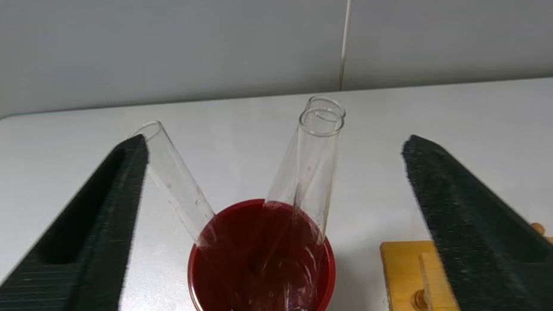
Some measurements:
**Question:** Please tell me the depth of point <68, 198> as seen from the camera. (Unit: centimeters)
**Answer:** 35.1 cm

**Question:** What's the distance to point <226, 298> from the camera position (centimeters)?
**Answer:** 24.5 cm

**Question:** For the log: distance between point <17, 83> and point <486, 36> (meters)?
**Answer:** 0.445 m

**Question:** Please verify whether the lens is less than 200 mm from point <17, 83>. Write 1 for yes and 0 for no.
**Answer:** 0

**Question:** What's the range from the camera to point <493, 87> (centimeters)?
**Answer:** 38.2 cm

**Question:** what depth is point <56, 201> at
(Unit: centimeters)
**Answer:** 35.0 cm

